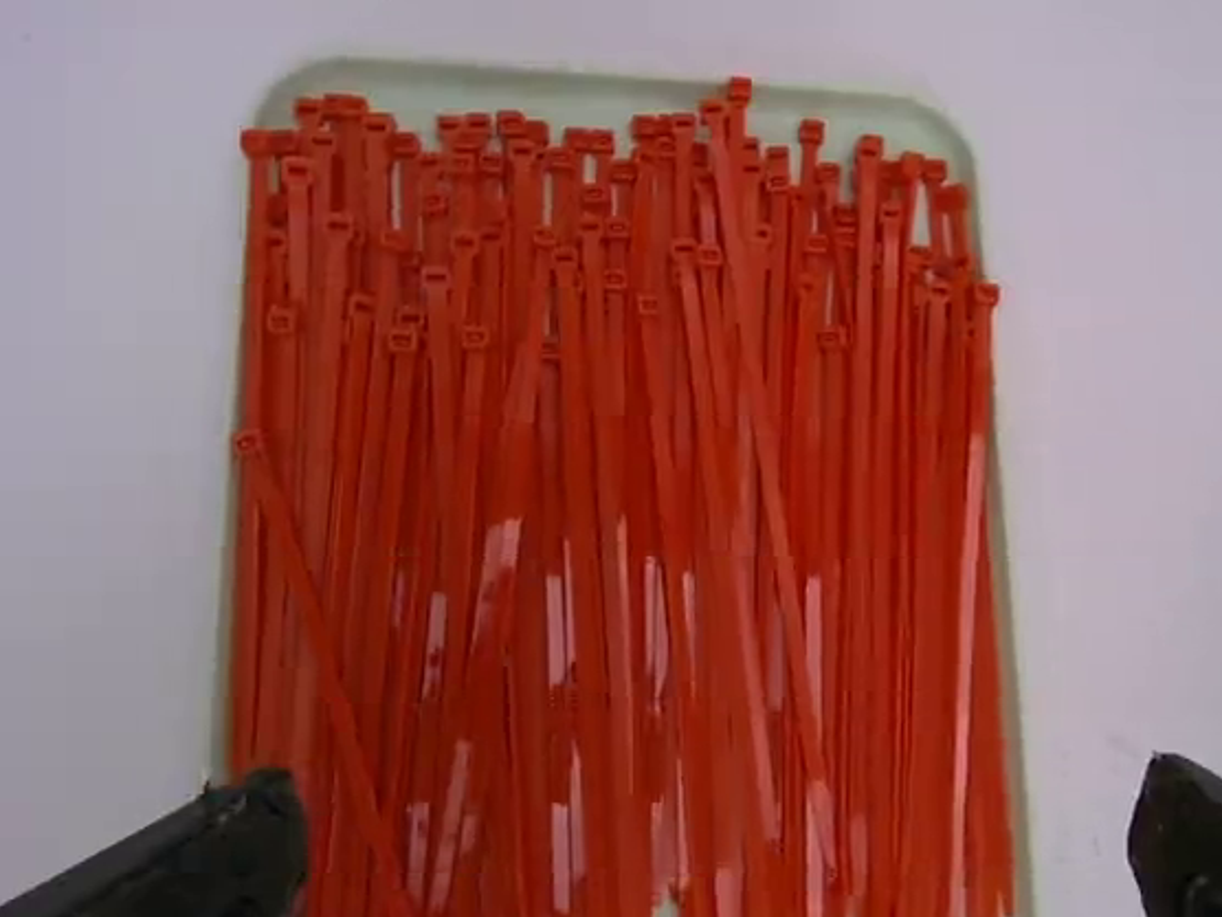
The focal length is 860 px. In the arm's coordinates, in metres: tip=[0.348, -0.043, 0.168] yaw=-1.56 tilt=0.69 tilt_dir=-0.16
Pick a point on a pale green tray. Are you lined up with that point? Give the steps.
Pale green tray: pixel (614, 80)
Going straight down, the gripper lands at: (638, 728)
Offset right in the picture ≈ -0.013 m
Offset up in the picture ≈ 0.237 m
Picture right, in the arm's axes = (cos(yaw), sin(yaw)) = (cos(-1.56), sin(-1.56)) = (0.011, -1.000)
Picture up, in the arm's axes = (-sin(yaw), cos(yaw)) = (1.000, 0.011)
Move = offset right * picture right + offset up * picture up = -0.013 * (0.011, -1.000) + 0.237 * (1.000, 0.011) = (0.237, 0.016) m
New position = tip + move = (0.348, -0.043) + (0.237, 0.016) = (0.585, -0.027) m
Length of the move = sqrt(0.237^2 + 0.016^2) = 0.238 m
Lined up (within 0.02 m)? 0.238 >= 0.02, so no
